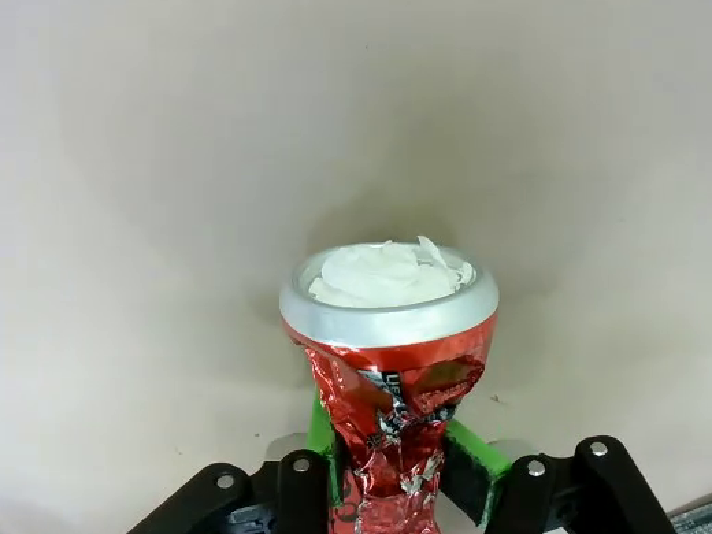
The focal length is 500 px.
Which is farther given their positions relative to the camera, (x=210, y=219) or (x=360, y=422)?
(x=210, y=219)

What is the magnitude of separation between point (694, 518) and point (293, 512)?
0.803ft

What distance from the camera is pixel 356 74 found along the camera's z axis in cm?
12.0

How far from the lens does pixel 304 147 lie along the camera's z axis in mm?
129

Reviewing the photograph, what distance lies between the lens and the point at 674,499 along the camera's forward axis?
20.2 centimetres

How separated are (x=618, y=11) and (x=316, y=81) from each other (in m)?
0.08

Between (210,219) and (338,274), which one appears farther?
(210,219)

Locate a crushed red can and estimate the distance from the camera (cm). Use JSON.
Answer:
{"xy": [388, 392], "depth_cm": 10.8}

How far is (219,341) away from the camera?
160 millimetres

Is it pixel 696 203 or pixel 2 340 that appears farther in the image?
pixel 2 340

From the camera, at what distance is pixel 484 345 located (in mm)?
109

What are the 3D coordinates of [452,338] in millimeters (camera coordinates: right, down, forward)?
(21, 16, 106)

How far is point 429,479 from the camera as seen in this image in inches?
4.63

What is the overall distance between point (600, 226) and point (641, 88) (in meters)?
0.04

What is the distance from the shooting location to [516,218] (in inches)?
5.35

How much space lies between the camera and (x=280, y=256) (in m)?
0.14

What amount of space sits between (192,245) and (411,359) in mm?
77

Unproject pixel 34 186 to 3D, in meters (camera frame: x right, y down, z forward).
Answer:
(-0.104, -0.026, 0.136)
